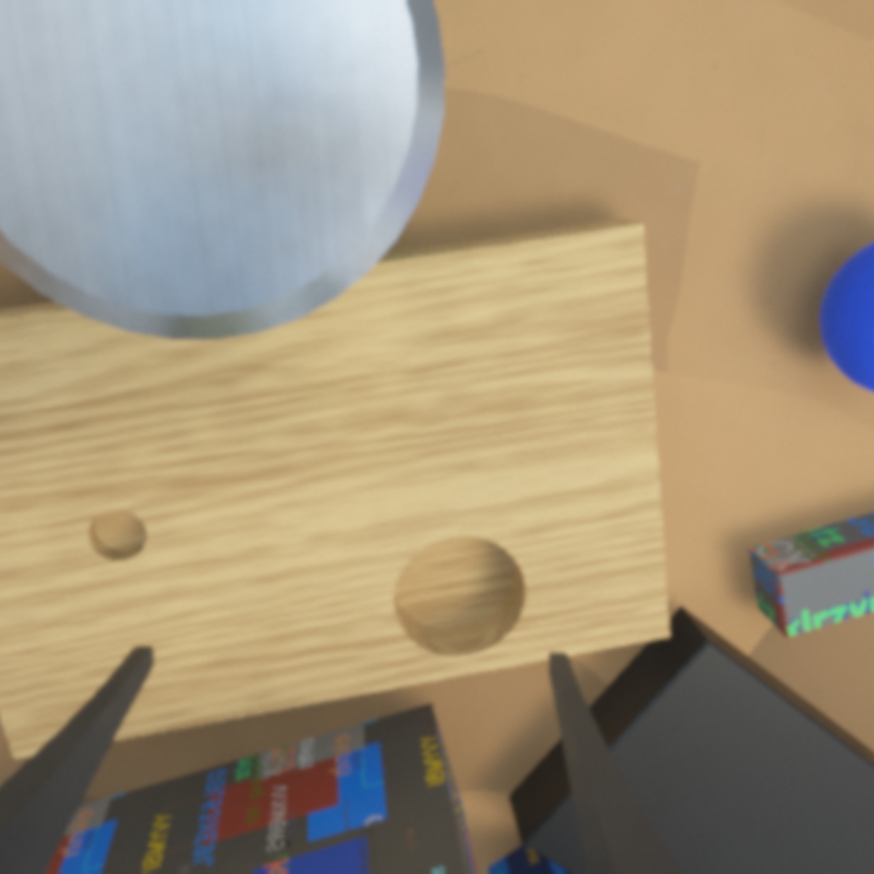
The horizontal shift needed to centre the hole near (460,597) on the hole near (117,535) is 92 mm.
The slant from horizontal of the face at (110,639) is 0°.
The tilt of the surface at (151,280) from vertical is 90°.
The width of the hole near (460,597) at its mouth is 37 mm.
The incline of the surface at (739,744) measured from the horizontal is 0°.
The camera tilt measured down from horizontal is 72°.
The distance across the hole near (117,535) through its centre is 14 mm.
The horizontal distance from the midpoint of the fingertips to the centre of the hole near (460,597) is 42 mm.
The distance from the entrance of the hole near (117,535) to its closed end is 6 mm.
